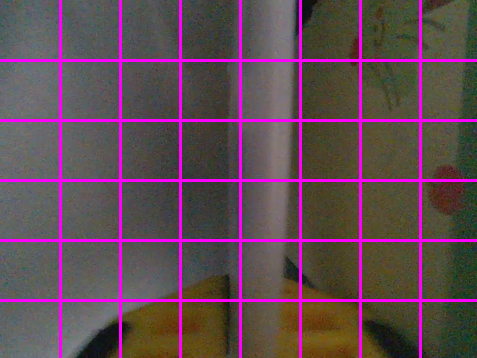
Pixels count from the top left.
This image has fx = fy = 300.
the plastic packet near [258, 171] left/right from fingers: Right: 0.2 centimetres.
